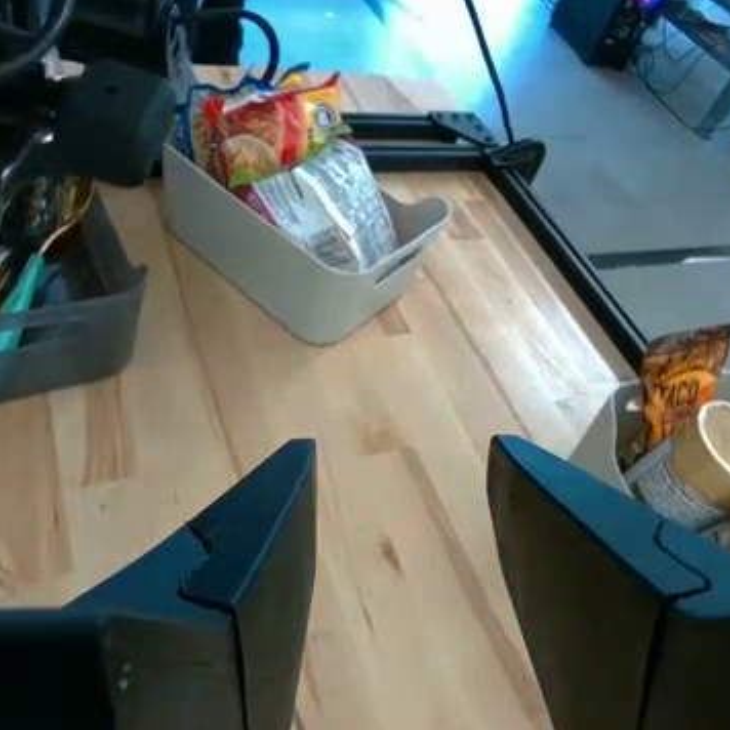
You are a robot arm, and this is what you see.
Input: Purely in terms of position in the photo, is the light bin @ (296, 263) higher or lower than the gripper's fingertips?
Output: higher
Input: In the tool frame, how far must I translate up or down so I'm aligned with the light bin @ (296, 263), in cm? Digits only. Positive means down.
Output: 4
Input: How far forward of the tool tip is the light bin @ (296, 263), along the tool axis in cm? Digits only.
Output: 34
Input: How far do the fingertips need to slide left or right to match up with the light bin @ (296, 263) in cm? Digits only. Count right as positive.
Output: -5
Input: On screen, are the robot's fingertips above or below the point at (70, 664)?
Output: above
